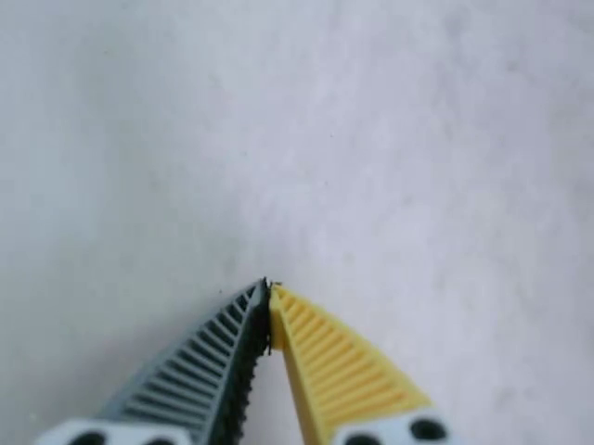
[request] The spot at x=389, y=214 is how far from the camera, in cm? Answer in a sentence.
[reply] The spot at x=389, y=214 has a depth from the camera of 13.8 centimetres.
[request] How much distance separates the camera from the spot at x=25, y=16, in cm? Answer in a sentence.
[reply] The distance from the camera to the spot at x=25, y=16 is 15.9 centimetres.
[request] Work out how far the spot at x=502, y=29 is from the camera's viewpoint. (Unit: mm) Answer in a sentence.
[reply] From the viewpoint of this photo, the spot at x=502, y=29 is 144 millimetres away.
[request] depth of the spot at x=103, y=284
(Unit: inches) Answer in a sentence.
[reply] The range from the camera to the spot at x=103, y=284 is 5.6 inches.
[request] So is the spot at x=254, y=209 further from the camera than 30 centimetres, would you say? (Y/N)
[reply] N
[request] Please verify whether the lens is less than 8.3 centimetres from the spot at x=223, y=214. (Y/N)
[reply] N
